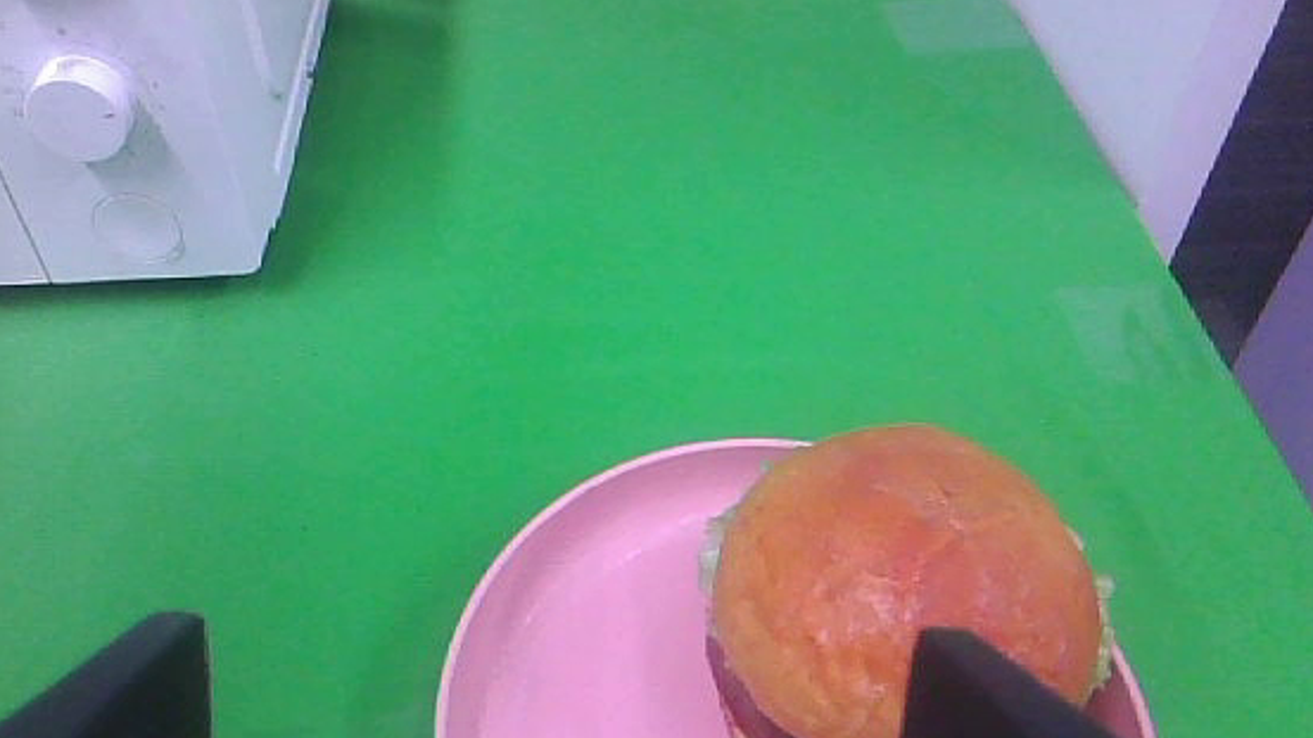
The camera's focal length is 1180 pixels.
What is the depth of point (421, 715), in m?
0.384
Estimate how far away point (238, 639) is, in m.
0.408
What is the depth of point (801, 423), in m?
0.460
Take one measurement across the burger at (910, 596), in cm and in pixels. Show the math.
Physical size: about 10.9 cm
Edges: (726, 721), (1048, 503)
Size in the image = sqrt((1048 - 726)^2 + (721 - 503)^2) = 389 px
